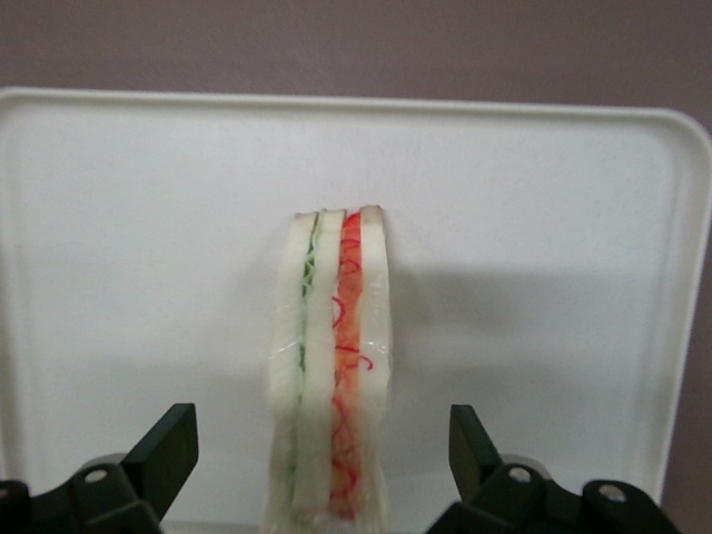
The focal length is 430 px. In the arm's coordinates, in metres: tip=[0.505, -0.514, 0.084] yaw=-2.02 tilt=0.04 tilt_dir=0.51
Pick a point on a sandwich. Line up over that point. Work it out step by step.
Sandwich: pixel (334, 356)
Spot straight below the gripper: (327, 410)
Error right in the picture ≈ 0.003 m
Error up in the picture ≈ 0.020 m
Picture right, in the arm's axes = (cos(yaw), sin(yaw)) = (cos(-2.02), sin(-2.02)) = (-0.434, -0.901)
Picture up, in the arm's axes = (-sin(yaw), cos(yaw)) = (0.901, -0.434)
Move = error right · picture right + error up · picture up = 0.003 · (-0.434, -0.901) + 0.020 · (0.901, -0.434) = (0.017, -0.011) m
New position = tip + move = (0.505, -0.514) + (0.017, -0.011) = (0.522, -0.525) m
Distance to move = √(0.017² + (-0.011)²) = 0.02025 m
Lined up before the move (within 0.02 m)? 0.02025 ≥ 0.02, so no
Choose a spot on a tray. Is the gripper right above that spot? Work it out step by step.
Tray: pixel (134, 223)
Spot straight below the gripper: (327, 410)
Error right in the picture ≈ -0.110 m
Error up in the picture ≈ 0.070 m
Picture right, in the arm's axes = (cos(yaw), sin(yaw)) = (cos(-2.02), sin(-2.02)) = (-0.434, -0.901)
Picture up, in the arm's axes = (-sin(yaw), cos(yaw)) = (0.901, -0.434)
Move = error right · picture right + error up · picture up = -0.110 · (-0.434, -0.901) + 0.070 · (0.901, -0.434) = (0.111, 0.069) m
New position = tip + move = (0.505, -0.514) + (0.111, 0.069) = (0.616, -0.445) m
Distance to move = √(0.111² + 0.069²) = 0.131 m
Lined up (within 0.02 m)? 0.131 ≥ 0.02, so no
